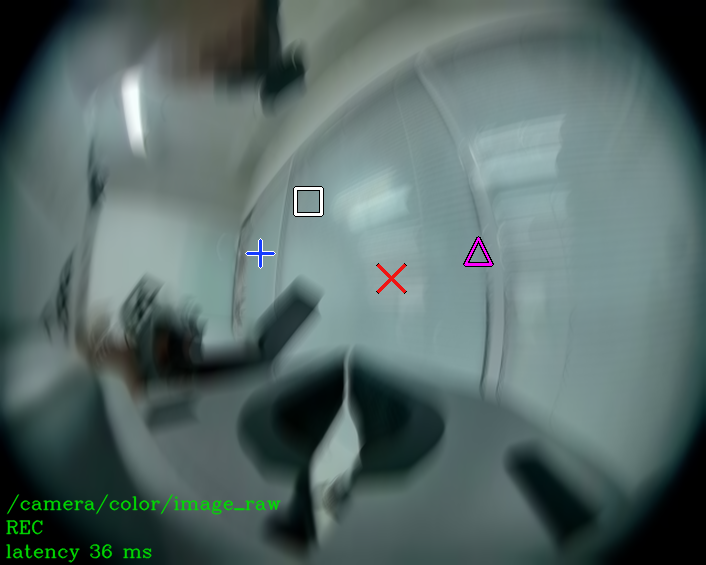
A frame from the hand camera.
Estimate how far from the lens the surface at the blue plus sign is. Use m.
Maybe 1.353 m.

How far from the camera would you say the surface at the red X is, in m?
The camera is 0.498 m from the surface at the red X.

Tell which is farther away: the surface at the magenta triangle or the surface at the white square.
I think the surface at the white square.

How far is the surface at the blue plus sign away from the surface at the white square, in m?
Just about 0.757 m.

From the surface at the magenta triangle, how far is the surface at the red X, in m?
Around 0.250 m.

